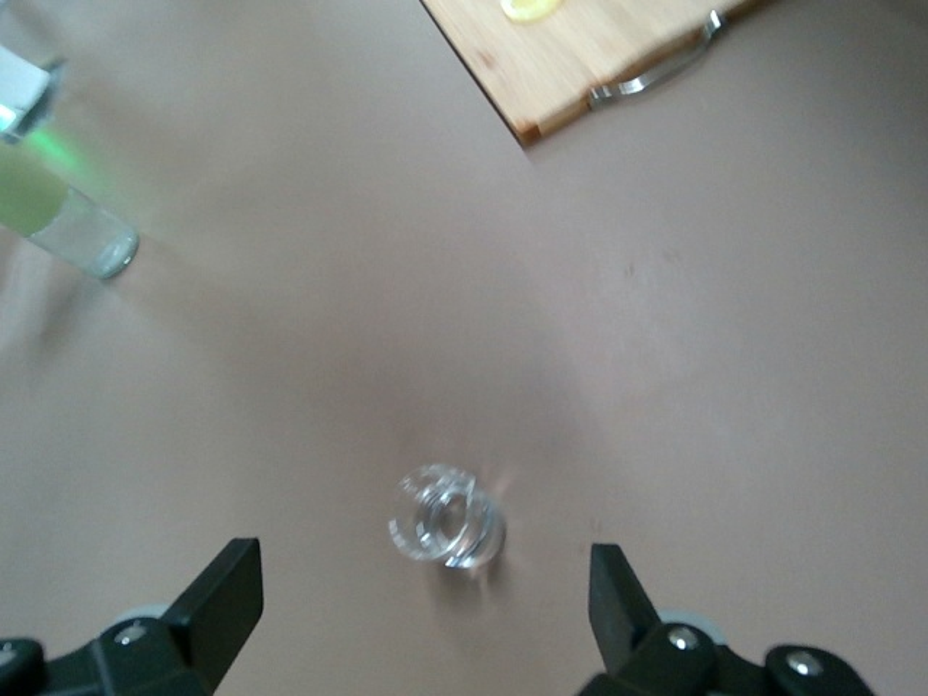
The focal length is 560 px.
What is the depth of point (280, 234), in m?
0.54
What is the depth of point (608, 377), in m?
0.35
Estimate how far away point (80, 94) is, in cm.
90.9
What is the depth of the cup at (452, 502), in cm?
33.6
